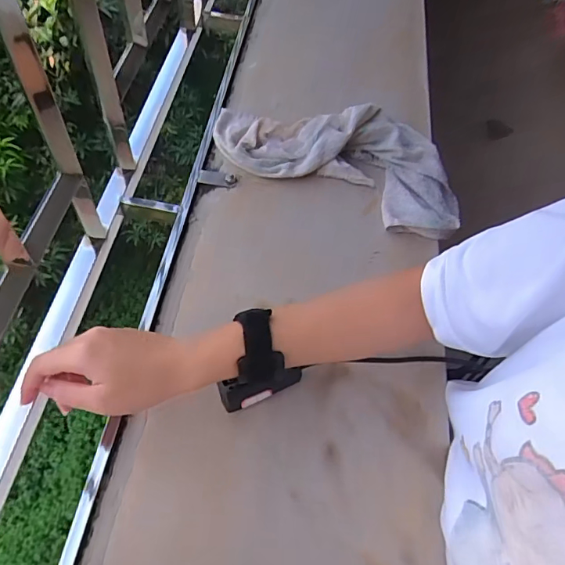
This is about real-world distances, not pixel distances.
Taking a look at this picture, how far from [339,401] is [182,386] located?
15.1cm

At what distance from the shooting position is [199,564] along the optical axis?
357mm

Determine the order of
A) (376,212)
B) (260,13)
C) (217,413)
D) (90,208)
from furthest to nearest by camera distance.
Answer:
(260,13)
(376,212)
(90,208)
(217,413)

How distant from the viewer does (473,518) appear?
0.329 m

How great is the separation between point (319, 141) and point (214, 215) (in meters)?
0.158

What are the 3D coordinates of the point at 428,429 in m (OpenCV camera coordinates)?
(0.130, 0.131, 0.427)

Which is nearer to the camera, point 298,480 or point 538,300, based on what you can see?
point 538,300

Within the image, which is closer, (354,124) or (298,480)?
(298,480)

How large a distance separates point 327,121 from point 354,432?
363 millimetres

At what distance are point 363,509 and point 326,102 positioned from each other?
827mm

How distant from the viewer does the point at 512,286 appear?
0.311 meters

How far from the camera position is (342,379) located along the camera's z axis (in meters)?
0.441

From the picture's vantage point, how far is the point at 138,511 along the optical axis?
37.4 centimetres

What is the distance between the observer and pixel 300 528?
37.5 centimetres

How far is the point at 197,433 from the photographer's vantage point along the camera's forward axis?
1.334ft

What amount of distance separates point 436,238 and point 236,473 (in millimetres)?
329

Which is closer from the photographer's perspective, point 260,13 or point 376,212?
point 376,212

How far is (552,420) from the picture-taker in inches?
9.80

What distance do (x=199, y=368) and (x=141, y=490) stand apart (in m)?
0.117

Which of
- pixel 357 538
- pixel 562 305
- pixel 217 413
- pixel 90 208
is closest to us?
pixel 562 305

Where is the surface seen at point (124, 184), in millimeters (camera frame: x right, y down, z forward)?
(-187, -116, 567)

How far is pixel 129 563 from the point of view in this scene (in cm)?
35.5

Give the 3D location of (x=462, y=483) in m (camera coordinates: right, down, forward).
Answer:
(0.136, 0.151, 0.361)
